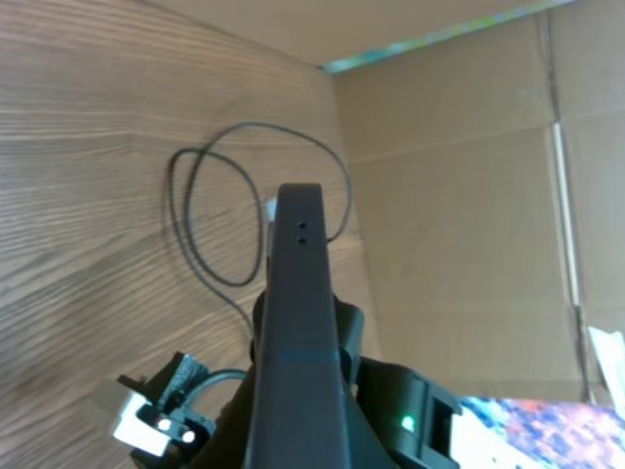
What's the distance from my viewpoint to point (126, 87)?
around 447 millimeters
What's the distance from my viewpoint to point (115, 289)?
around 403 millimeters
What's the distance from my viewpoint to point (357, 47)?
around 851 millimeters
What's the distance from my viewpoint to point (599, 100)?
around 796 millimeters
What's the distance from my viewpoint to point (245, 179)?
around 628 millimeters
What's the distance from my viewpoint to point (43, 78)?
around 364 millimeters
